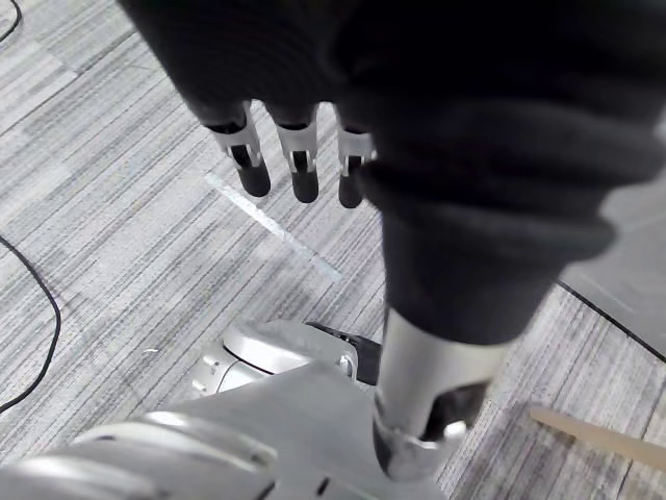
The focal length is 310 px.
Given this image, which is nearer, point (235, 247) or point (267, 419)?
point (267, 419)

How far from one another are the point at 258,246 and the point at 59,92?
19.07 inches

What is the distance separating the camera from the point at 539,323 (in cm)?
59.7

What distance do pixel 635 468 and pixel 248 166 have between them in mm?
814

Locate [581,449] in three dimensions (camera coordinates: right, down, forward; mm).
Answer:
(424, 336, 554)

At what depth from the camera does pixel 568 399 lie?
0.573m

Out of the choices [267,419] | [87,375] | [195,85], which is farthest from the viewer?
[87,375]

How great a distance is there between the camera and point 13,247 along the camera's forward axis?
520 millimetres

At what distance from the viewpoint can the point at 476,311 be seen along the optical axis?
61 millimetres

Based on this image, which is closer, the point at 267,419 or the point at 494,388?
the point at 267,419

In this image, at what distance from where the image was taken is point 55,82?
0.597 m

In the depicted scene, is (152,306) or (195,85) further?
(152,306)

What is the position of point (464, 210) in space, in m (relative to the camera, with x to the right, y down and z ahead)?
(0.024, -0.009, 0.062)

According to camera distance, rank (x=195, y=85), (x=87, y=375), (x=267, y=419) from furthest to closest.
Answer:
(x=87, y=375), (x=267, y=419), (x=195, y=85)

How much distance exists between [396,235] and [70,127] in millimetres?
766

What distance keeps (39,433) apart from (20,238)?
0.315m

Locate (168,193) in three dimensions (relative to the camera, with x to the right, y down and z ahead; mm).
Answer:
(-314, -119, 571)

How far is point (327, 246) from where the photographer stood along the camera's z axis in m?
0.581

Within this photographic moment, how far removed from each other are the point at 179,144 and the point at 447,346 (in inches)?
26.15

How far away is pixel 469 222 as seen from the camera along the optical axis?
0.064 meters

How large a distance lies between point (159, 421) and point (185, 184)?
54.2 cm

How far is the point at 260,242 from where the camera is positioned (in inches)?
22.40

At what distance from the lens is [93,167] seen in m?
0.568
